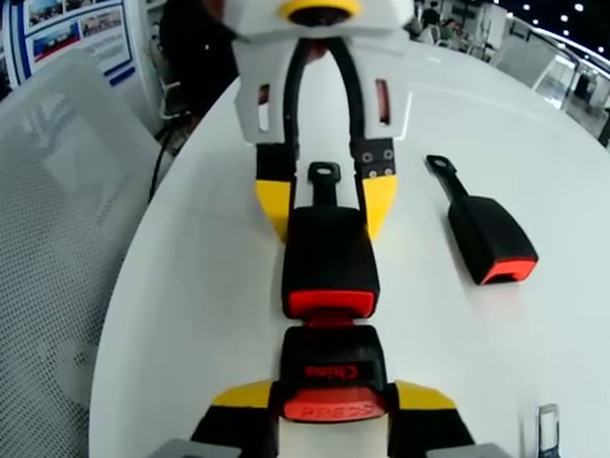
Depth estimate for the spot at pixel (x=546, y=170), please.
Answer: 11 inches
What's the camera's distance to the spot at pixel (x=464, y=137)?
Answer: 12 inches
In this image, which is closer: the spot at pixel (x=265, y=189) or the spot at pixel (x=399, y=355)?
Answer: the spot at pixel (x=399, y=355)
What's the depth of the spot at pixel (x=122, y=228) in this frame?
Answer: 9 inches
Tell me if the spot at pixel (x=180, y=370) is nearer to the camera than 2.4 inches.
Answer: no
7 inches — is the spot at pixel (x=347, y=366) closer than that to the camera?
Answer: yes
